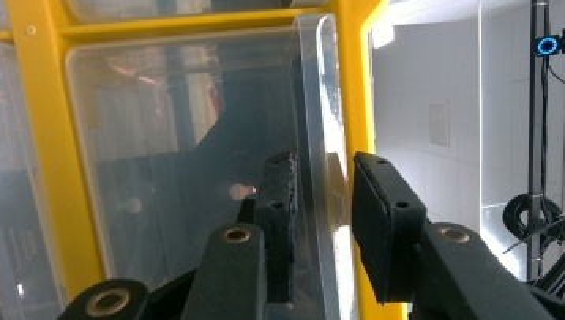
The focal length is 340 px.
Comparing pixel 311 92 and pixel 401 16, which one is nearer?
pixel 311 92

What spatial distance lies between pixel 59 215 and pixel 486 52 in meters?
2.186

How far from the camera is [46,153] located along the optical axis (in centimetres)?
10.5

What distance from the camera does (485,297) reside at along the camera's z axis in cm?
5.3

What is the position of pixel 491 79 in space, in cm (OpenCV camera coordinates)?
(116.1, -44.7, 184.8)

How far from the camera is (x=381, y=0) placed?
0.104m

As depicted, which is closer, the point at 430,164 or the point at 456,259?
the point at 456,259

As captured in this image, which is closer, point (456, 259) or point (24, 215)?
point (456, 259)

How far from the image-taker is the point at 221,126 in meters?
0.099

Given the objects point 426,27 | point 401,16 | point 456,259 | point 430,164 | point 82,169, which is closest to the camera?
point 456,259

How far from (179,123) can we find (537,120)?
5.461 ft

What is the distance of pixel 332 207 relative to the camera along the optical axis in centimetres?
9.0

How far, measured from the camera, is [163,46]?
10.9 cm

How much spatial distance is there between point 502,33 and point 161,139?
2129 millimetres

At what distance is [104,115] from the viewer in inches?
4.34

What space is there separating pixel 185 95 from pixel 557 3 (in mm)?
2147

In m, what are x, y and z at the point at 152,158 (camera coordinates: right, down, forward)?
(-0.043, -0.001, 0.116)

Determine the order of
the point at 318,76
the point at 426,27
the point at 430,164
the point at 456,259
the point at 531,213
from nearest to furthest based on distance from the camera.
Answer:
1. the point at 456,259
2. the point at 318,76
3. the point at 531,213
4. the point at 426,27
5. the point at 430,164

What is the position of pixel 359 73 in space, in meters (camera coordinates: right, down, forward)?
(0.024, -0.027, 0.105)

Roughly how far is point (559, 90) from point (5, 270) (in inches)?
75.00

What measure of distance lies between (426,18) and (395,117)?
755 millimetres

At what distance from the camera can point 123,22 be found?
105mm

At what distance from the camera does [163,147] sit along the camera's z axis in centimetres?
11.3
